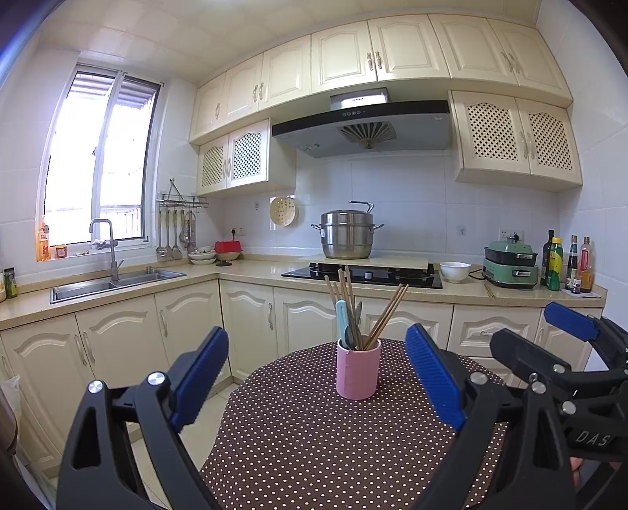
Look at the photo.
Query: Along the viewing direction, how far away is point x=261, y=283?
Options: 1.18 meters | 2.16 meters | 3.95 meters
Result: 1.18 meters
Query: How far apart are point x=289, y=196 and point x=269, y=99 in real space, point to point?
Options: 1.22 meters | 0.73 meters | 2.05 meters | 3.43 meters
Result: 0.73 meters
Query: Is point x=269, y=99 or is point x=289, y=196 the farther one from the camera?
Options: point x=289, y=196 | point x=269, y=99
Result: point x=289, y=196
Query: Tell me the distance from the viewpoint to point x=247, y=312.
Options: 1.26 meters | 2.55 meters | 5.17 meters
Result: 1.26 meters
